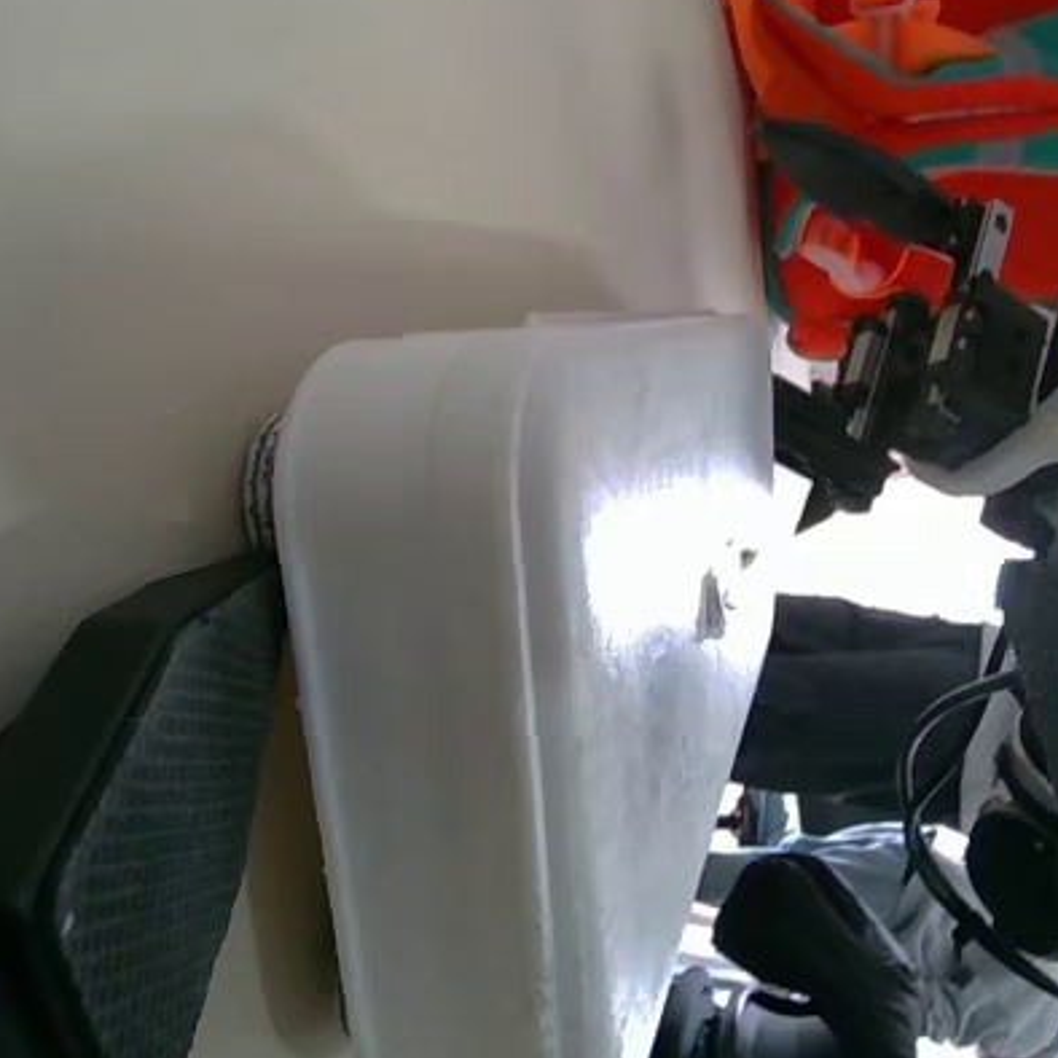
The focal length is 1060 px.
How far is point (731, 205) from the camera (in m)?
0.379
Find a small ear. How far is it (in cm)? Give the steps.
Pixel: (847, 173)
Edge pixels: (763, 144), (955, 220)
Size in the image = √((955 − 763)² + (220 − 144)²) = 206 px
Real size ≈ 6.2 cm
Distance from the camera = focal length × real size ÷ size in the image = 1060 × 6.2 ÷ 206 = 31.9 cm
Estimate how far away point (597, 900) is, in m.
0.090
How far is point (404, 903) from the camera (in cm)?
9.2
